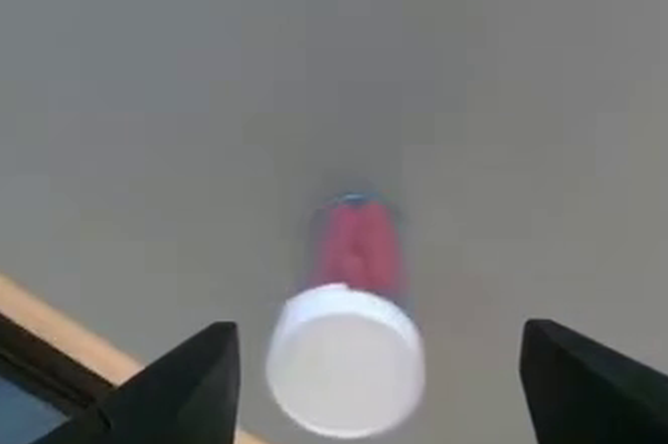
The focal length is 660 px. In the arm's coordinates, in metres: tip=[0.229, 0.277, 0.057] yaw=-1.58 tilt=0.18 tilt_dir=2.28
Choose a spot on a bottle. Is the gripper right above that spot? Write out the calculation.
Bottle: at (343, 358)
Where the gripper would land: (391, 361)
Gap right in the picture ~ -0.008 m
Gap up in the picture ~ 0.003 m
Picture right, in the arm's axes = (cos(yaw), sin(yaw)) = (cos(-1.58), sin(-1.58)) = (-0.009, -1.000)
Picture up, in the arm's axes = (-sin(yaw), cos(yaw)) = (1.000, -0.009)
Move = gap right * picture right + gap up * picture up = -0.008 * (-0.009, -1.000) + 0.003 * (1.000, -0.009) = (0.003, 0.008) m
Target = tip + move = (0.229, 0.277) + (0.003, 0.008) = (0.232, 0.285) m
Length of the move = sqrt(0.003**2 + 0.008**2) = 0.009 m
Lined up (within 0.02 m)? 0.009 < 0.02, so yes
